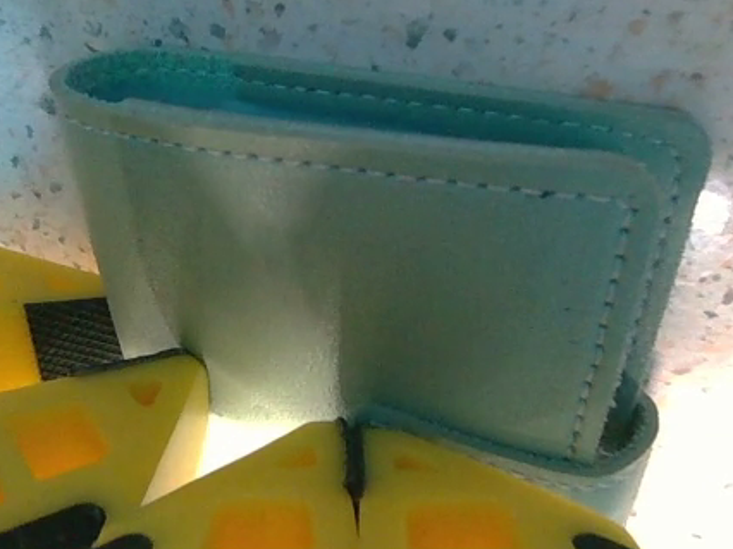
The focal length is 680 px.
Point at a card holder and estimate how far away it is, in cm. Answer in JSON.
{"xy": [441, 259], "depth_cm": 7.4}
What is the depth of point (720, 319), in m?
0.086
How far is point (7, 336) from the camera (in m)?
0.099
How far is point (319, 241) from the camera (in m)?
0.078
